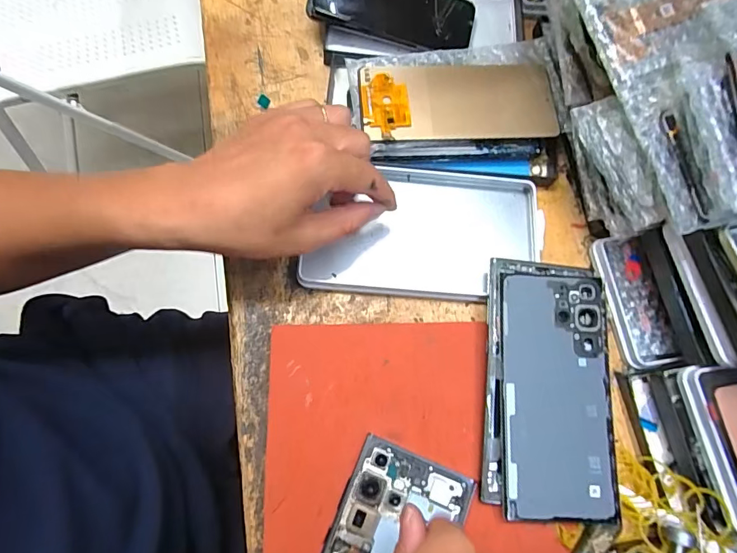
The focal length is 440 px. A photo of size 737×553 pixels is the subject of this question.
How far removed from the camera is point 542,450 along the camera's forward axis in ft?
0.935

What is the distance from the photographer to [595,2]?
10.60 inches

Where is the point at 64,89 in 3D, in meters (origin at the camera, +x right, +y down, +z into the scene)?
(-0.481, -0.296, 0.689)

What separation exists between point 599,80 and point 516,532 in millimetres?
320

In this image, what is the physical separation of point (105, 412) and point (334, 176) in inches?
10.79

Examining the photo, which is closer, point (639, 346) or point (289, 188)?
point (289, 188)

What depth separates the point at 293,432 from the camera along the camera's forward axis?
29.4 centimetres

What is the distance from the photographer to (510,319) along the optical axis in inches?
12.03

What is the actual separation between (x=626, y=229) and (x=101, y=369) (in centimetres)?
44.1

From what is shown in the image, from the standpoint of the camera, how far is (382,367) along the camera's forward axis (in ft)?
1.008

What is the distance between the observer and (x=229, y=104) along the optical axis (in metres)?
0.366

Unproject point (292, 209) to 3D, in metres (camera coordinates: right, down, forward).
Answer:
(-0.044, -0.039, 0.252)

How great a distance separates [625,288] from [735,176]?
0.115 meters

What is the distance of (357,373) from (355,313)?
44 mm

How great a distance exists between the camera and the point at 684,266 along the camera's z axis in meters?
0.282

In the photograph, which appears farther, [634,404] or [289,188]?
[634,404]

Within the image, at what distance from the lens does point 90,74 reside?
27.72 inches

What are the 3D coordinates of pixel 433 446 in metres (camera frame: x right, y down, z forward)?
(0.044, 0.115, 0.294)

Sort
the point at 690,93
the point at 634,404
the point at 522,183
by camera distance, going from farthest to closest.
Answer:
the point at 522,183, the point at 634,404, the point at 690,93

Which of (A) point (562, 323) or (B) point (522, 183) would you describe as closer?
(A) point (562, 323)

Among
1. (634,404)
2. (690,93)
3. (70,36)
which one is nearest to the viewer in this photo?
(690,93)

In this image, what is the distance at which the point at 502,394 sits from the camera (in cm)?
29.4

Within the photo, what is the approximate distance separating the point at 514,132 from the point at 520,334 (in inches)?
6.27
